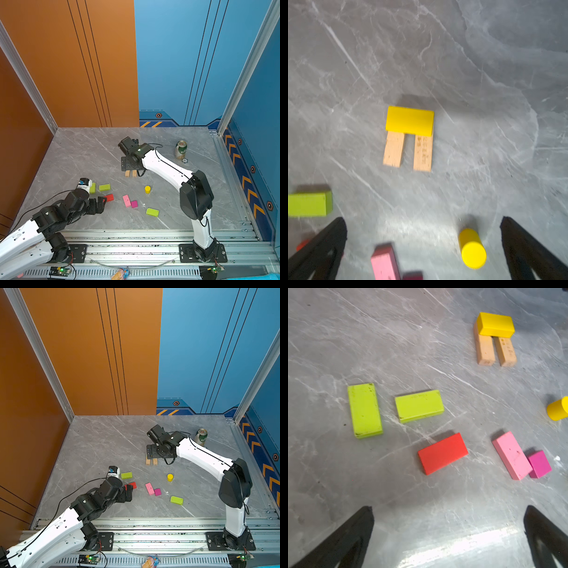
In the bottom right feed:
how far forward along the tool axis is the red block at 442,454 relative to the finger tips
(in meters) 0.102
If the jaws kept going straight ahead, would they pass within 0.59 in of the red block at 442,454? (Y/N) N
